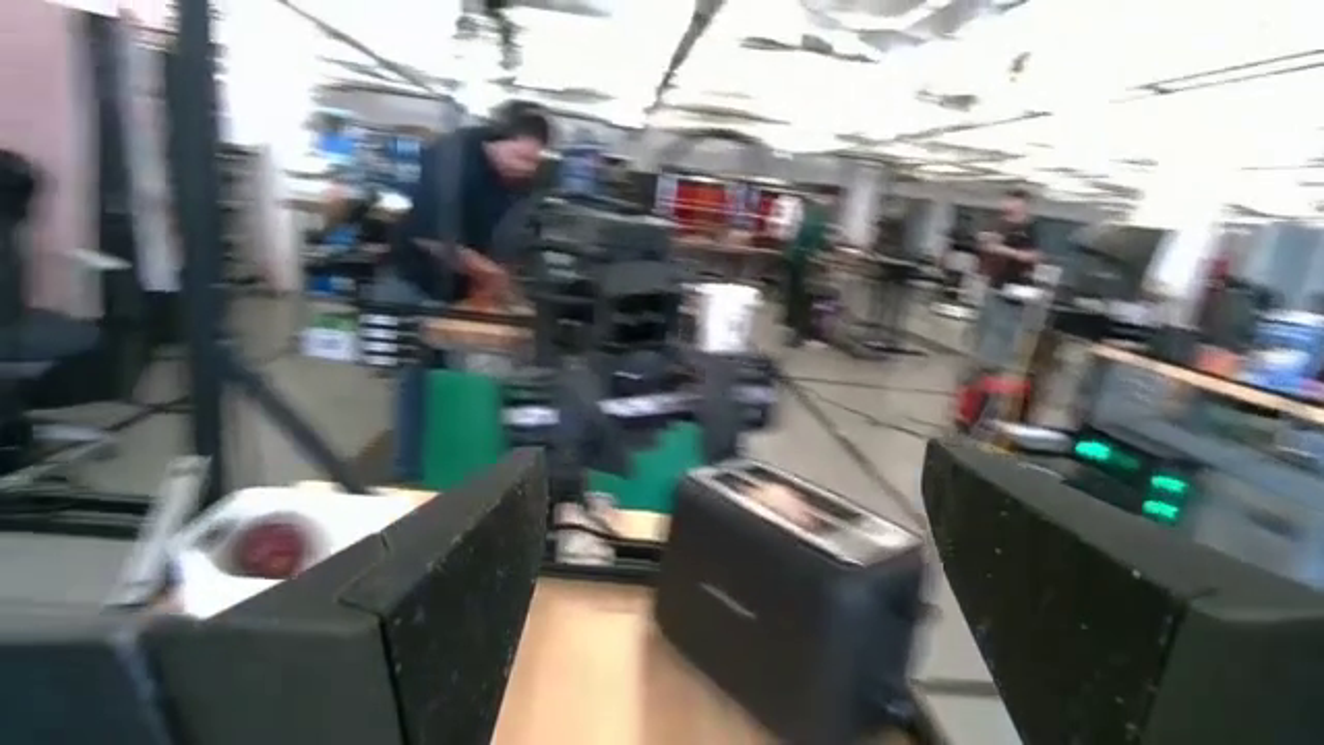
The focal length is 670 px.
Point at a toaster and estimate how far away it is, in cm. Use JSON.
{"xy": [780, 565], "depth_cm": 55.0}
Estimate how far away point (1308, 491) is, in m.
2.724
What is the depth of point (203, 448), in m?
0.718
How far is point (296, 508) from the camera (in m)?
0.715
